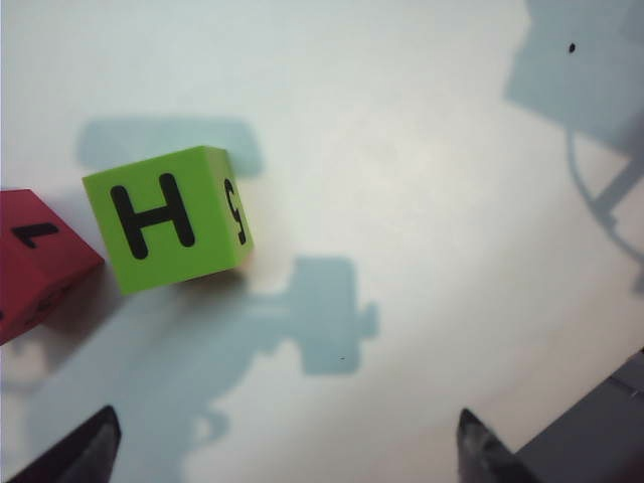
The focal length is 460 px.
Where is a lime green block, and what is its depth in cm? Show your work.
Position in the image: (168, 211)
Edge pixels: (153, 158), (186, 279)
Size in pixels = √((186 - 153)² + (279 - 158)²) = 125 px
Actual size ≈ 5.1 cm
Depth = focal length · actual size / size in pixels = 460 · 5.1 / 125 = 18.8 cm
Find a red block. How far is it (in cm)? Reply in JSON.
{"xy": [45, 259], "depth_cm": 19.8}
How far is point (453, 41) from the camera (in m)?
0.227
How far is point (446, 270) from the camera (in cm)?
24.4
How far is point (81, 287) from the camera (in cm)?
23.9
